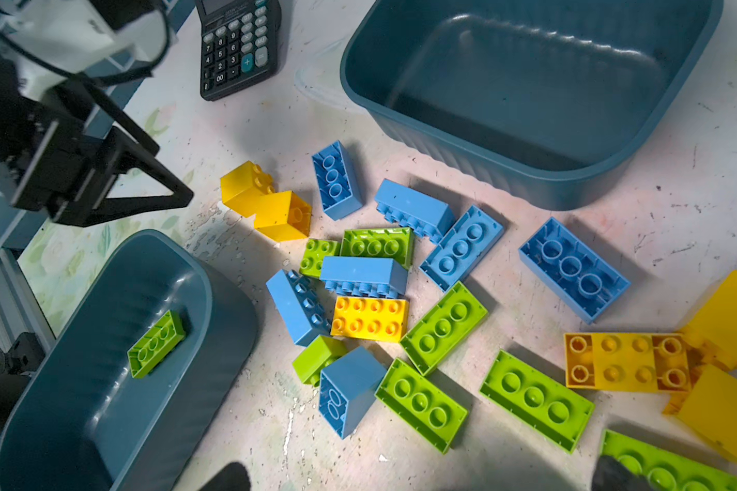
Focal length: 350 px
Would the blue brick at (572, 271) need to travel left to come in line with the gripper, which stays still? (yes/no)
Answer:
Yes
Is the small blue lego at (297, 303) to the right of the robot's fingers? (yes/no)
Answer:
No
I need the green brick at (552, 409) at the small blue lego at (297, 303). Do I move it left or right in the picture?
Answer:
Left
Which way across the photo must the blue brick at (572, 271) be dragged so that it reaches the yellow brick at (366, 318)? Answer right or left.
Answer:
Left
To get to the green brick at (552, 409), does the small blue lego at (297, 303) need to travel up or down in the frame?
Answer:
Down
